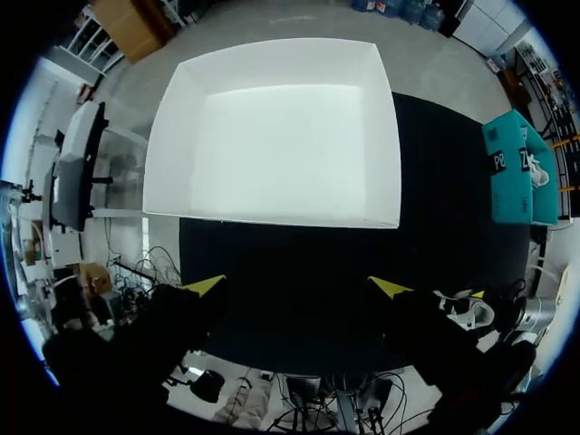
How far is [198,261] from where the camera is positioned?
373 mm

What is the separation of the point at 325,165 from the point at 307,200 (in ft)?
0.249

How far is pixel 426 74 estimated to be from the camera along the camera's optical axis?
3.466 feet

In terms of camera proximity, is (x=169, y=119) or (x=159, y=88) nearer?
(x=169, y=119)

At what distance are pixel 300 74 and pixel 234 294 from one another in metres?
0.489

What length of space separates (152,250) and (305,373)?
1482 millimetres

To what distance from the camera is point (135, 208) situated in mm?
1141

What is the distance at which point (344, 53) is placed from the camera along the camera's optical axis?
0.252 meters

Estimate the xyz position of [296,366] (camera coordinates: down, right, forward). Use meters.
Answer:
(0.379, 0.000, 0.351)

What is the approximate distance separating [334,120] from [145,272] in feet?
5.908

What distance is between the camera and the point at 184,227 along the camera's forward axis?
37.8 cm

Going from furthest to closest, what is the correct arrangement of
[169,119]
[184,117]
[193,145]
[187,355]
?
[187,355] → [193,145] → [184,117] → [169,119]

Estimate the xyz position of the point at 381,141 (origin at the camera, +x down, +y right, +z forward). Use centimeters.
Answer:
(-10.6, 12.9, 25.8)

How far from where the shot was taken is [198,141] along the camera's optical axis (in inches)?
14.79

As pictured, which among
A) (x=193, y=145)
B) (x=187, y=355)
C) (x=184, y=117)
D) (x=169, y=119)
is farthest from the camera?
(x=187, y=355)

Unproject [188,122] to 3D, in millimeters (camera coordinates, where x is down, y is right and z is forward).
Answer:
(-190, -232, 331)

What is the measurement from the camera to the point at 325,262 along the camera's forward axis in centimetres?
35.2

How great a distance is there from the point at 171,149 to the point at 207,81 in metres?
0.185

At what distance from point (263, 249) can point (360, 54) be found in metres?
0.421

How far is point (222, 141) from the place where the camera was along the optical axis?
371 mm

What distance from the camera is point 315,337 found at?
349 mm

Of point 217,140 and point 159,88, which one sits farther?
point 159,88

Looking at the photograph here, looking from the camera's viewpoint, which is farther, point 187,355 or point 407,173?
point 187,355
